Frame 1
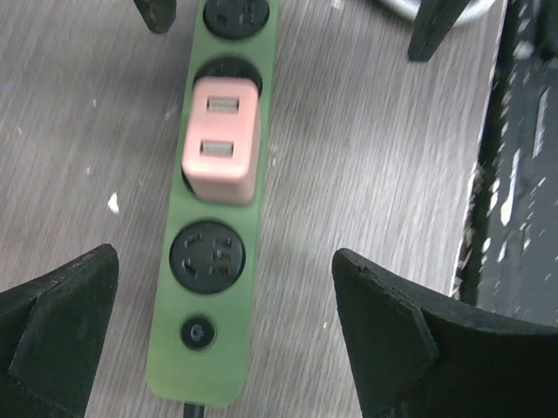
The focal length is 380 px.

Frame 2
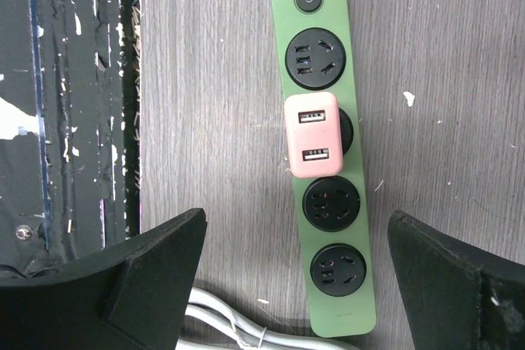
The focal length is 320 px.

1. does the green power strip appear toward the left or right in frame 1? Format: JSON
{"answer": "left"}
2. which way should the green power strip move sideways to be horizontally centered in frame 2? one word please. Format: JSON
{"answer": "left"}
